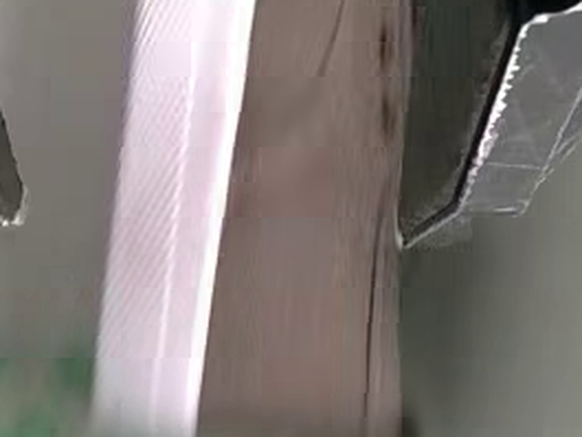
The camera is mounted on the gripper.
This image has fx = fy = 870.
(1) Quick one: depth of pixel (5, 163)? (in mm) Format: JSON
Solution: {"estimate_mm": 101}
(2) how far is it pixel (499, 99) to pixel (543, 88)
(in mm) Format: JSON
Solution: {"estimate_mm": 3}
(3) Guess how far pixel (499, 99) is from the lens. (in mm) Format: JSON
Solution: {"estimate_mm": 67}
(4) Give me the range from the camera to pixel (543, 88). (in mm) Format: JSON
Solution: {"estimate_mm": 66}
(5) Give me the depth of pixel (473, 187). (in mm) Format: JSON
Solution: {"estimate_mm": 76}
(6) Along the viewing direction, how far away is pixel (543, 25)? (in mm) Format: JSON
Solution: {"estimate_mm": 61}
